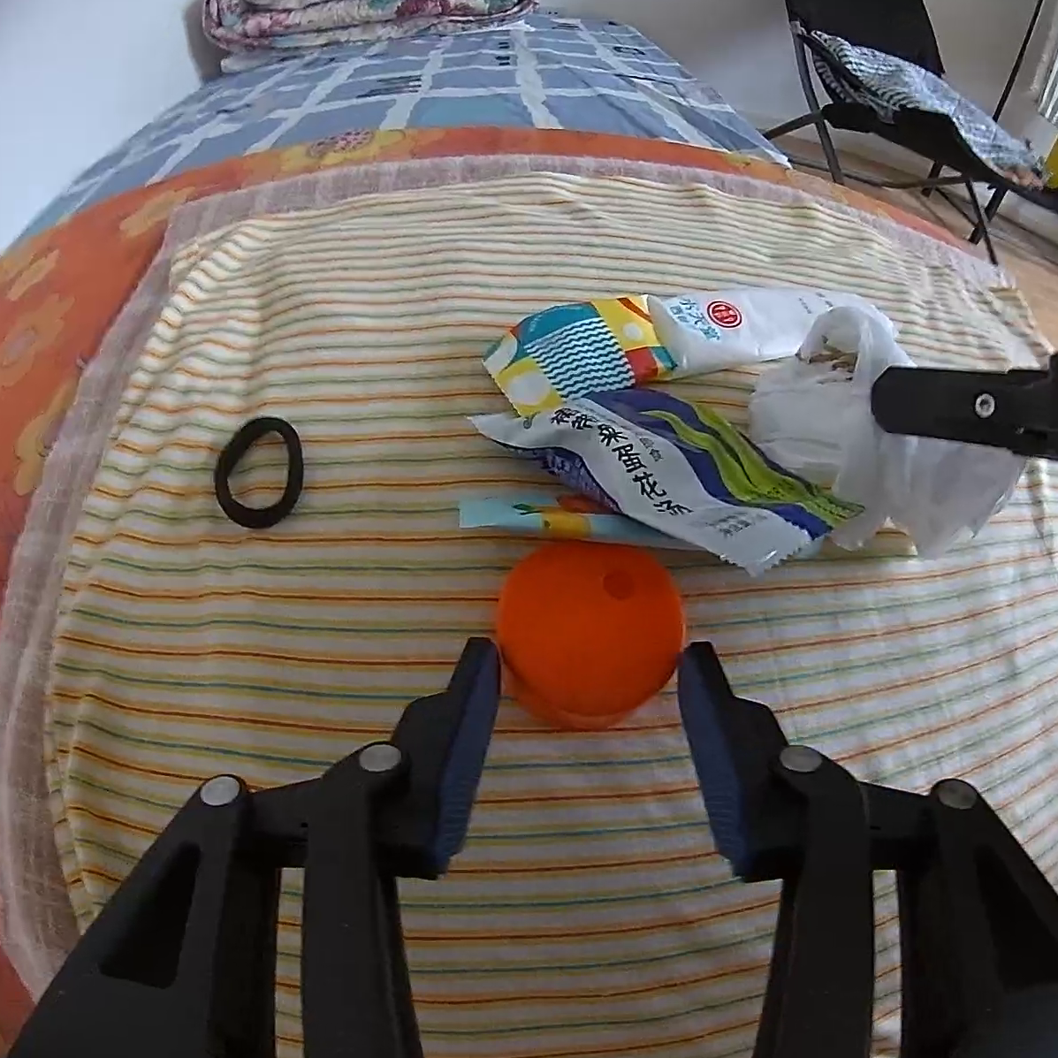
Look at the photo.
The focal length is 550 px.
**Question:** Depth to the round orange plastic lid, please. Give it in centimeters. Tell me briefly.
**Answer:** Roughly 12.5 cm.

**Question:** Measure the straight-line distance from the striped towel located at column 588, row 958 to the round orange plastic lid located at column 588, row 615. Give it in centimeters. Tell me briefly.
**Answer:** Straight line: 8.8 cm.

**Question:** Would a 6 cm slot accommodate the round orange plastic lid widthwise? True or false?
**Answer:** true

